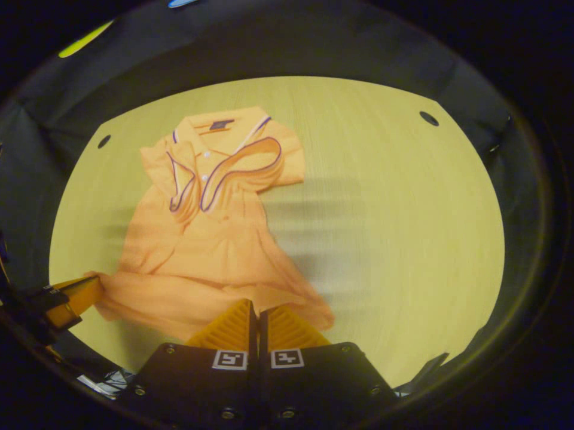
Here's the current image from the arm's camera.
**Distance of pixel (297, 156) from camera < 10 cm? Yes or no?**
no

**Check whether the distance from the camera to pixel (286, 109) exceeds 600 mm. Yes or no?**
no

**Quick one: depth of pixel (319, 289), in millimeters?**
It's roughly 199 mm from the lens.

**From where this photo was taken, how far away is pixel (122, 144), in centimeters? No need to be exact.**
30 cm.

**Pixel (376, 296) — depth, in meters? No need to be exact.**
It's 0.19 m away.

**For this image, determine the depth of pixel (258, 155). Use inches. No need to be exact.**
About 10 in from the camera.

